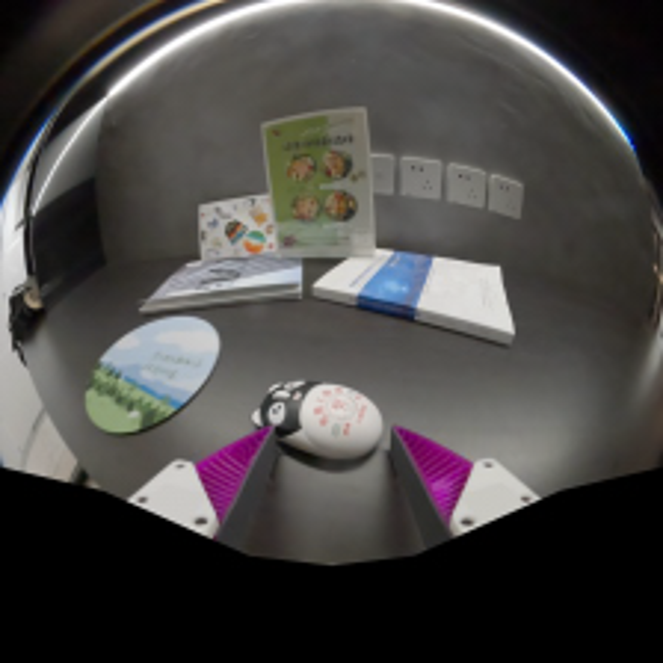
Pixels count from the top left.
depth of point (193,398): 229 mm
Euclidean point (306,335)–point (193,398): 153 mm
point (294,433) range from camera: 160 mm
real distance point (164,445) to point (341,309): 288 mm
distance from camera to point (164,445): 177 mm
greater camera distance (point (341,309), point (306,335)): point (341,309)
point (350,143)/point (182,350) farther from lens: point (350,143)
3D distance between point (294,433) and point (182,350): 214 mm
